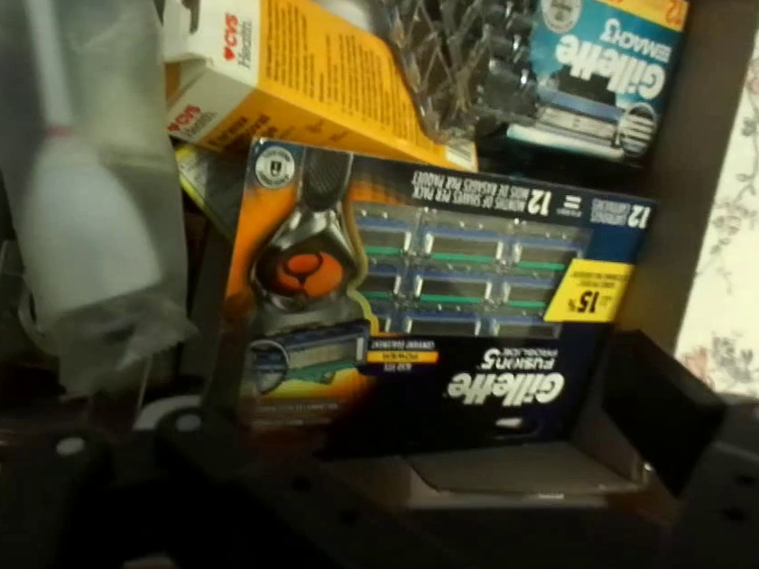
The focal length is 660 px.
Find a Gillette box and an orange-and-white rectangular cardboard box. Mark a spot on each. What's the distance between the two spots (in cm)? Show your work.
Gillette box: at (427, 286), depth ≈ 26.9 cm
Orange-and-white rectangular cardboard box: at (282, 74), depth ≈ 22.1 cm
Gap across the image ≈ 9.2 cm
Depth gap = 26.9 − 22.1 = 4.8 cm
Straight-line distance = √(gap across the image² + depth gap²) = √(9.2² + 4.8²) = 10.4 cm
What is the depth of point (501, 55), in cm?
25.2
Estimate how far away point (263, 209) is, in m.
0.230
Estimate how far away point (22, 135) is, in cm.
18.4
